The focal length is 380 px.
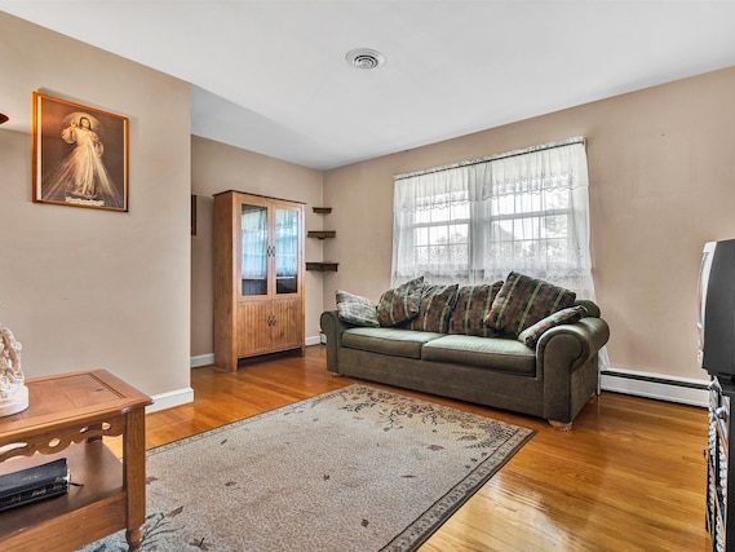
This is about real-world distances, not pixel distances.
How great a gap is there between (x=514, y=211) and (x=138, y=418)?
340cm

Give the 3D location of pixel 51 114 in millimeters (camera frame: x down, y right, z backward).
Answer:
(-1004, -1964, -2412)

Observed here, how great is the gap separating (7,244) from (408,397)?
283 centimetres

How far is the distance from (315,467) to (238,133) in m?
3.47

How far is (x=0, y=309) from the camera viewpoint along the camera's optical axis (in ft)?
7.38

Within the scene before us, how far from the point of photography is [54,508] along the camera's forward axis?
1265 mm

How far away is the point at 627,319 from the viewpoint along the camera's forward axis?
10.1ft

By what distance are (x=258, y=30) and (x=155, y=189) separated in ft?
4.49

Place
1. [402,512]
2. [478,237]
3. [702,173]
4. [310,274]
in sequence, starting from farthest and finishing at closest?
1. [310,274]
2. [478,237]
3. [702,173]
4. [402,512]

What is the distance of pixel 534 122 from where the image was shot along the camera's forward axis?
3.55 metres

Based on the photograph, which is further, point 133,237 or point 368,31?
point 133,237

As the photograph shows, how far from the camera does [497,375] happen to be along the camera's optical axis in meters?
2.70

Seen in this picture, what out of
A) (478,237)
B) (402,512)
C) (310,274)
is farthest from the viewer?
(310,274)

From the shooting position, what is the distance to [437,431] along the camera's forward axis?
2.41 meters

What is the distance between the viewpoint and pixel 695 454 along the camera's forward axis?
6.69 feet

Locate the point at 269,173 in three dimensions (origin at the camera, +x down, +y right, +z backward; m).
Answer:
(-1.30, -1.25, -4.86)

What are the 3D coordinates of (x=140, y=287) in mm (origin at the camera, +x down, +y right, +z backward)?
(85, -1651, -2802)

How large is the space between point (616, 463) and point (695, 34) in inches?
103

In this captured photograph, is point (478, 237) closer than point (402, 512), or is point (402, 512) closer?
point (402, 512)

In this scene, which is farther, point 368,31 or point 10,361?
point 368,31

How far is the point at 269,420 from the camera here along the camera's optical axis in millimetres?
2622

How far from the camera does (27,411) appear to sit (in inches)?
51.5

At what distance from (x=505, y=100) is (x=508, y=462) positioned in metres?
2.80
